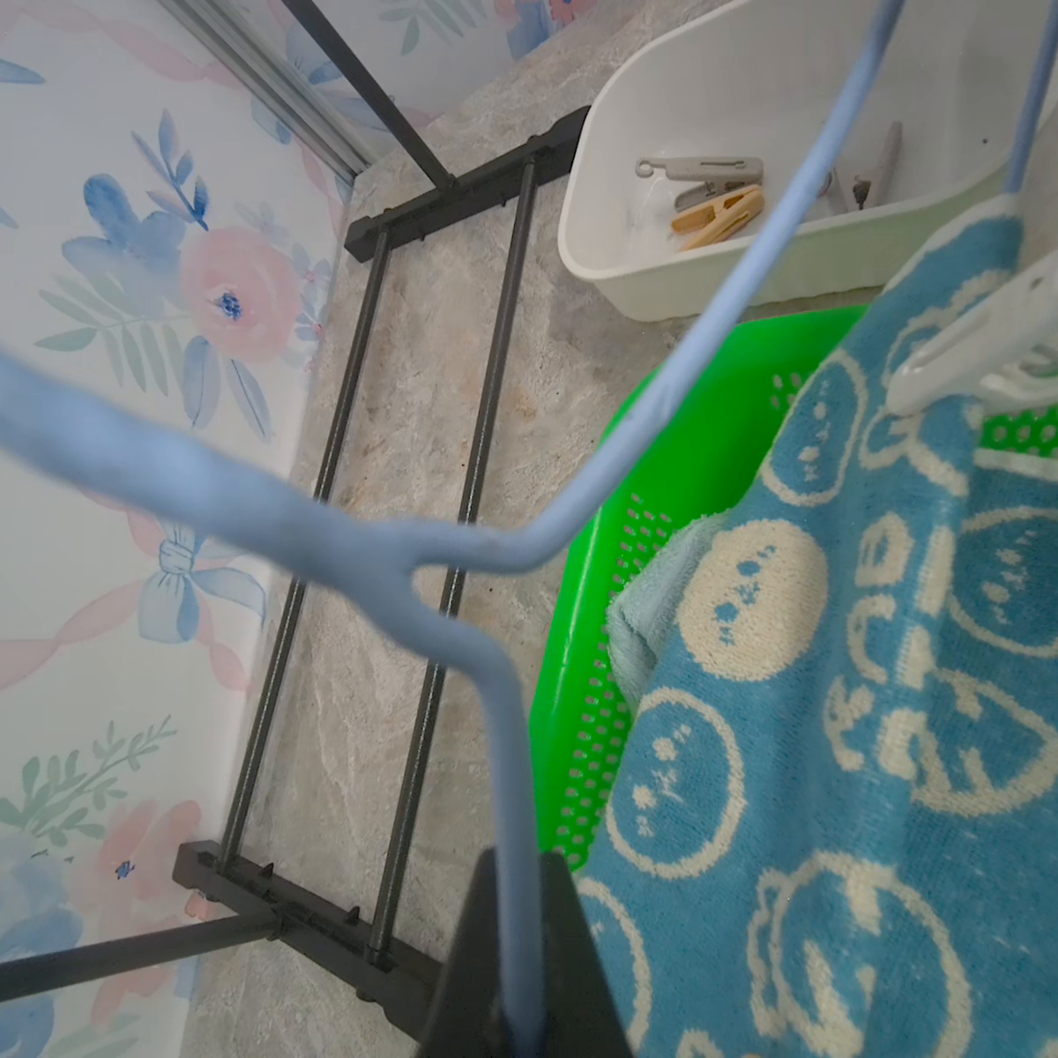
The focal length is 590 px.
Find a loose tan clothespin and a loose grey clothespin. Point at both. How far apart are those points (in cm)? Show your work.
Loose tan clothespin: at (715, 216), depth ≈ 37.4 cm
Loose grey clothespin: at (699, 167), depth ≈ 37.7 cm
Offset in the image plane ≈ 3.2 cm
Depth offset = 37.7 - 37.4 = 0.3 cm
Straight-line distance = √(offset in the image plane² + depth offset²) = √(3.2² + 0.3²) = 3.2 cm
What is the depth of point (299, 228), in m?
0.69
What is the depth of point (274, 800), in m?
0.48
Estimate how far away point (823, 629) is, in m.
0.15
